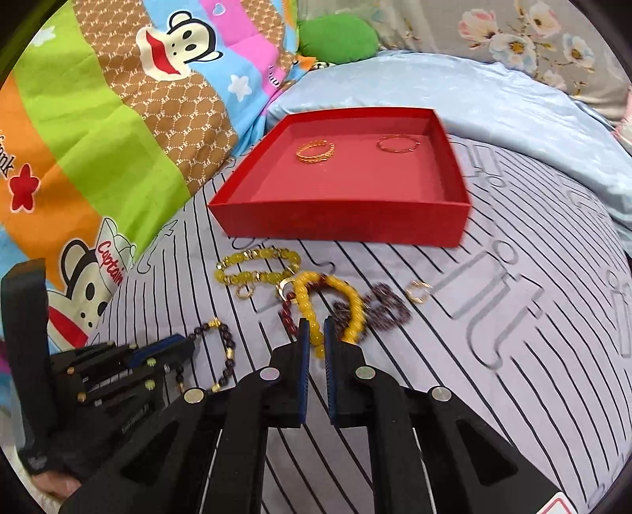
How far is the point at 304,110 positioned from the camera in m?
0.414

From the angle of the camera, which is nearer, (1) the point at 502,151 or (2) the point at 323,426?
(2) the point at 323,426

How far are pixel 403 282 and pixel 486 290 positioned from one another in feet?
0.237

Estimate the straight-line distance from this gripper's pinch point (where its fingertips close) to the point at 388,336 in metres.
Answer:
0.063

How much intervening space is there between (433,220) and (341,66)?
82.4 centimetres

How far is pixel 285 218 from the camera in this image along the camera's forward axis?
0.213 m

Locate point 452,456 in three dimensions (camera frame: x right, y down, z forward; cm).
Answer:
(3.4, 4.7, 4.0)

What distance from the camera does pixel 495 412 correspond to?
0.110 metres

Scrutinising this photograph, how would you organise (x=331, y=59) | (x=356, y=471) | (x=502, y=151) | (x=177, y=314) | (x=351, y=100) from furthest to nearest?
(x=331, y=59) > (x=351, y=100) > (x=502, y=151) > (x=177, y=314) > (x=356, y=471)

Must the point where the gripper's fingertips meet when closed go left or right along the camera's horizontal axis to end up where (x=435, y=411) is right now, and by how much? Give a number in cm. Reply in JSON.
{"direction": "right", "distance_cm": 3.4}

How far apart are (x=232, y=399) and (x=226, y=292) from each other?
0.169m

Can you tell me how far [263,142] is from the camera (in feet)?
0.992

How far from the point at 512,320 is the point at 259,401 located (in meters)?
0.187

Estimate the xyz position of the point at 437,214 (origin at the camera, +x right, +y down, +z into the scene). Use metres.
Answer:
(0.090, -0.038, 0.166)

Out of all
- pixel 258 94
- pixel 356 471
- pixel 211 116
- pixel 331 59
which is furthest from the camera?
pixel 331 59

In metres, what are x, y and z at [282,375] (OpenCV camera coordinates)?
(-0.012, 0.037, 0.077)

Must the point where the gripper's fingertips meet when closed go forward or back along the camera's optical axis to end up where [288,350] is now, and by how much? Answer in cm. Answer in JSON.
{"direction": "back", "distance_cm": 3.6}

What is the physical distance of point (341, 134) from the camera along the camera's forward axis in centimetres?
35.7

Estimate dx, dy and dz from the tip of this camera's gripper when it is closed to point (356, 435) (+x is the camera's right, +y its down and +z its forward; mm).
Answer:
(24, 72, 0)

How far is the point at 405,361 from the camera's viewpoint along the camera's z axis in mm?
151

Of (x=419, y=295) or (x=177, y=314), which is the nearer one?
(x=419, y=295)

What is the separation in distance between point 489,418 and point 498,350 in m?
0.051

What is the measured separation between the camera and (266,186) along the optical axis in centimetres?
30.9

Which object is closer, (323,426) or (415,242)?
(323,426)

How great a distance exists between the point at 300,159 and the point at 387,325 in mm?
265

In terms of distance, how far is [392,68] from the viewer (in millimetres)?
543

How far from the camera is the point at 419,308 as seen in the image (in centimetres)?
17.1
